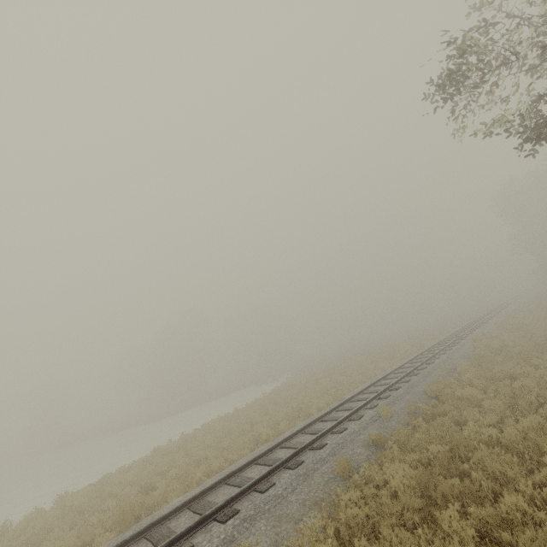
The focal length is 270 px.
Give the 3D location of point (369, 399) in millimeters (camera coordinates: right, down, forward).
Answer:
(4296, 5632, 12219)

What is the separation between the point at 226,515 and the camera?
6.68 metres

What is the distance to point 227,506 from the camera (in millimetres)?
7055

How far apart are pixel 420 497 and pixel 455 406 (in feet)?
16.3

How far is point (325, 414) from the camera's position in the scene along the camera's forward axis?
484 inches

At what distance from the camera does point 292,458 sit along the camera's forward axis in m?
8.75

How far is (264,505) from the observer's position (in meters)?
6.84

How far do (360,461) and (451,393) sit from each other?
19.9 feet

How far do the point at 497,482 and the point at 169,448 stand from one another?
18.2 metres

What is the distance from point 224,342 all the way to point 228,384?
33.7 feet

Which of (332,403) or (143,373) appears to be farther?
(143,373)

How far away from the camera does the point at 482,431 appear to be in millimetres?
7621

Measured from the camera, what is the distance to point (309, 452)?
9047mm

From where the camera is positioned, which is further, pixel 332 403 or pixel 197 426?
pixel 197 426

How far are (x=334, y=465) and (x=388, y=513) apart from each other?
109 inches

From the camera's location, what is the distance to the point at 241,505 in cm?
705

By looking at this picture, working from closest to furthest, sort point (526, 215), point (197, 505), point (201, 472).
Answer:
point (197, 505) < point (201, 472) < point (526, 215)

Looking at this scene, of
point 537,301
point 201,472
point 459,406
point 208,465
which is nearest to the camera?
point 459,406

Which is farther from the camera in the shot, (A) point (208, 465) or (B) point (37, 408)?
(B) point (37, 408)
